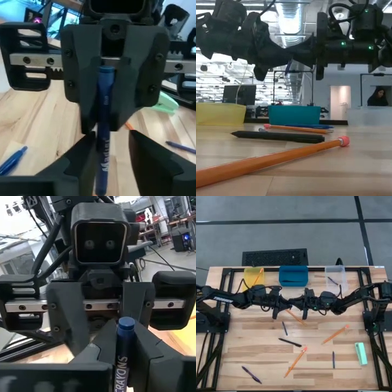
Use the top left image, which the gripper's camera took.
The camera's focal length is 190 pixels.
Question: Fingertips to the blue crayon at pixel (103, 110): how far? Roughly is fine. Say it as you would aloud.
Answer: Three centimetres

